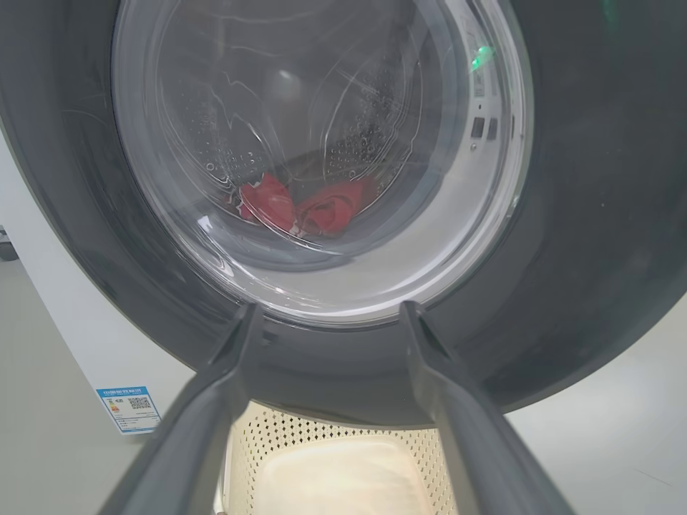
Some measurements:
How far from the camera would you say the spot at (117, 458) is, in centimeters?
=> Close to 46.2 centimeters.
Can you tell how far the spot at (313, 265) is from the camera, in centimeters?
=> It's 38.4 centimeters away.
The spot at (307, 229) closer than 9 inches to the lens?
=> Nope
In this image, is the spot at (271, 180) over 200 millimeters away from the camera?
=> Yep
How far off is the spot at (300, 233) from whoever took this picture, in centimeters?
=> Maybe 40.5 centimeters.
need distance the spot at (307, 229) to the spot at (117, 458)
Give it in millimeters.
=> About 410 millimeters, straight-line.
